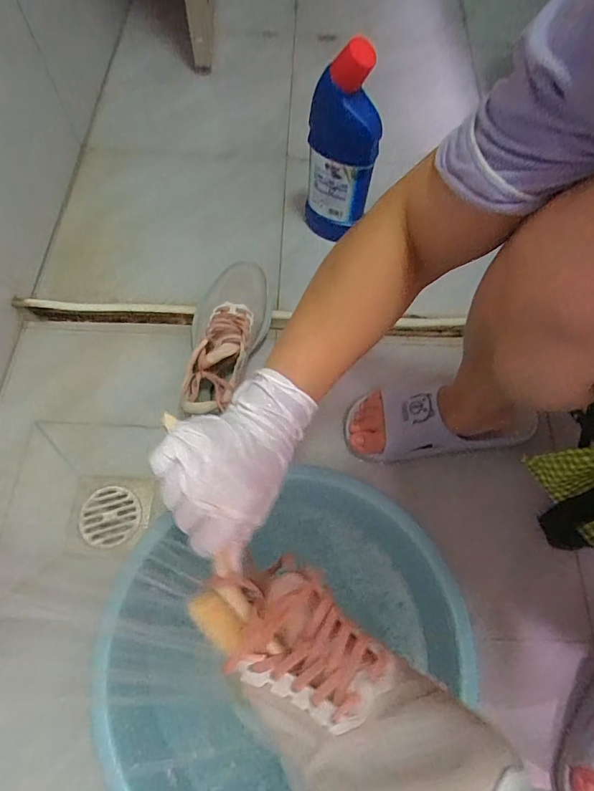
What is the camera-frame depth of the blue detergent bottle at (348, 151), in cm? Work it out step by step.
Edge pixels: (348, 41), (341, 237)
Physical size parallel to the image plane ≈ 28.6 cm
Size in the image = √((348 - 341)² + (237 - 41)²) = 196 px
Focal length ≈ 450 px
Depth = focal length · physical size / size in the image = 450 · 28.6 / 196 = 65.7 cm
